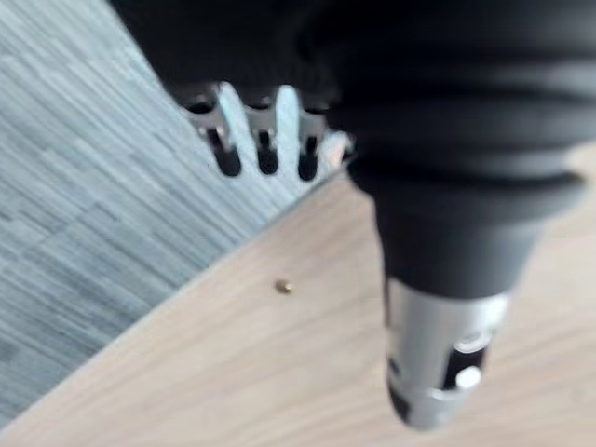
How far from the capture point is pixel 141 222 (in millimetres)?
843

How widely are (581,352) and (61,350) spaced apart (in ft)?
2.48

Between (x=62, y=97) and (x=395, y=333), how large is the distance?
1199mm

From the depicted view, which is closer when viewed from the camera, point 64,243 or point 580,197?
point 580,197

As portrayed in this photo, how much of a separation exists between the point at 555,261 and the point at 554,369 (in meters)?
0.05

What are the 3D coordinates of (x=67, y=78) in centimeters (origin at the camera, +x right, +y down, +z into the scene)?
(-78.1, -50.0, 92.6)

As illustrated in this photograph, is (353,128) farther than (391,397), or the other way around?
(391,397)

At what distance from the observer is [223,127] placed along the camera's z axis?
0.507ft

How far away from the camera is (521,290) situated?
10.6 cm

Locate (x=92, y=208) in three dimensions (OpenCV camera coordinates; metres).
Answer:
(-0.567, -0.060, 0.757)

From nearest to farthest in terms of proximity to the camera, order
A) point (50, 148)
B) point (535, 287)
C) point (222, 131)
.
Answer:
point (535, 287)
point (222, 131)
point (50, 148)

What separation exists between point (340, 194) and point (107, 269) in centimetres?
78.1

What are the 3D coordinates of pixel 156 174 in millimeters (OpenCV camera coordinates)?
(-517, -197, 991)

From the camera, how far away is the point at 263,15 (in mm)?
50

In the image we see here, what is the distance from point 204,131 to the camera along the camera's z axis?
0.15m

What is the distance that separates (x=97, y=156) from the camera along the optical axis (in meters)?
0.85

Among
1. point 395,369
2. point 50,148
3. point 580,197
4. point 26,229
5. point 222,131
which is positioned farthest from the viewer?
point 50,148

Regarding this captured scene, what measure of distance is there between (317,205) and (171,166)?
1106 mm

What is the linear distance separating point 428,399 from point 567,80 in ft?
0.25

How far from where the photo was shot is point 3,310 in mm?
516

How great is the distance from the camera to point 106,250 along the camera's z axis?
0.73 meters

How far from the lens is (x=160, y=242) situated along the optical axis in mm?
854

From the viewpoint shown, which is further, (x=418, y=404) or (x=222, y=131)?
(x=222, y=131)
